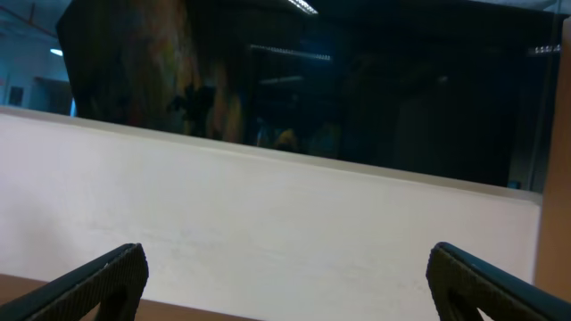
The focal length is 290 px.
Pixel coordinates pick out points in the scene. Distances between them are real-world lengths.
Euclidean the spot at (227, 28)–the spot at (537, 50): 75 centimeters
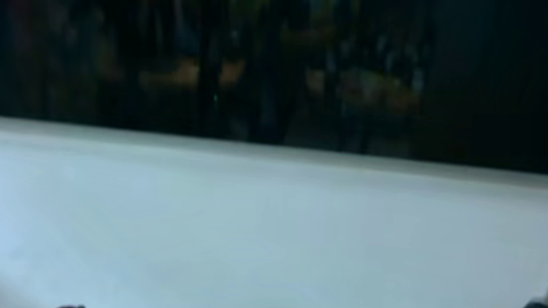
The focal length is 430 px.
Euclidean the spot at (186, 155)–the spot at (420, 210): 40 centimeters
